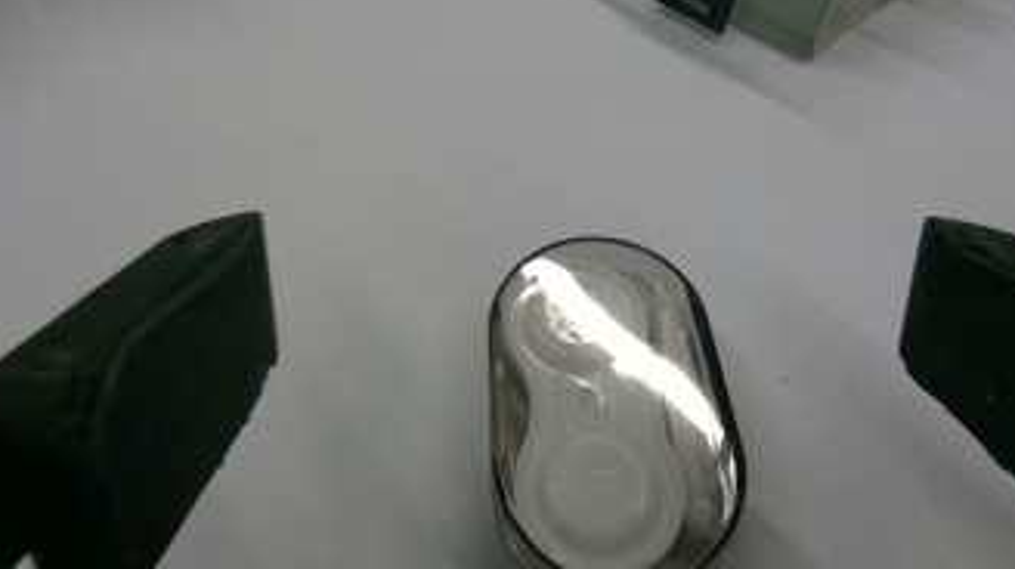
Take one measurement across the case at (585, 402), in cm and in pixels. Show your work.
True size ≈ 3.9 cm
Opposite edges: (490, 402), (728, 402)
Size in the image = 728 − 490 = 238 px
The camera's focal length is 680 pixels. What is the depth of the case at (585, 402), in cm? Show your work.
Depth = focal length × true size ÷ size in the image = 680 × 3.9 ÷ 238 = 11.1 cm
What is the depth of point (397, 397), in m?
0.13
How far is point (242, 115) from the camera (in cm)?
19.0
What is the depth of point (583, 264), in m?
0.13
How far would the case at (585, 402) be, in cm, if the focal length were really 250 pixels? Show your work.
Depth = focal length × true size ÷ size in the image = 250 × 3.9 ÷ 238 = 4.1 cm
